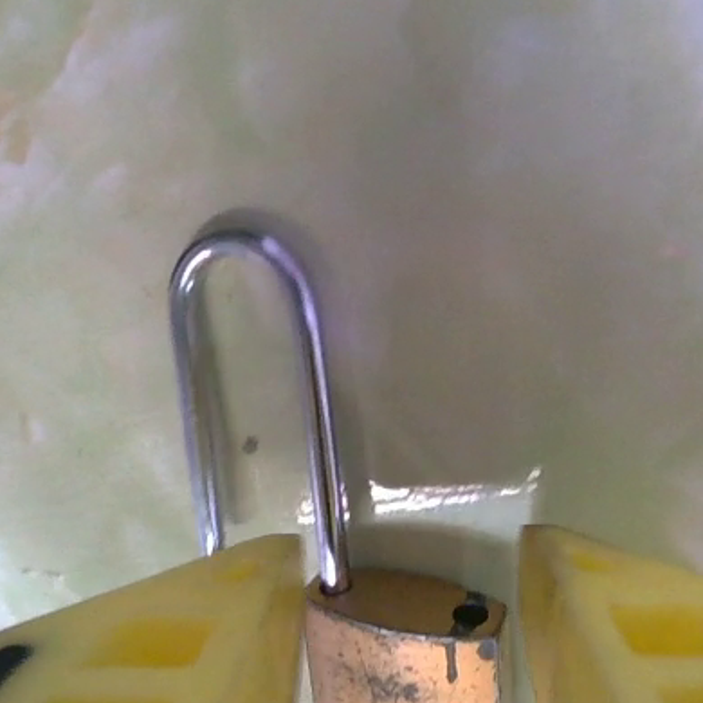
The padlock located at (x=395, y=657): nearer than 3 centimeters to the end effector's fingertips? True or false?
True.

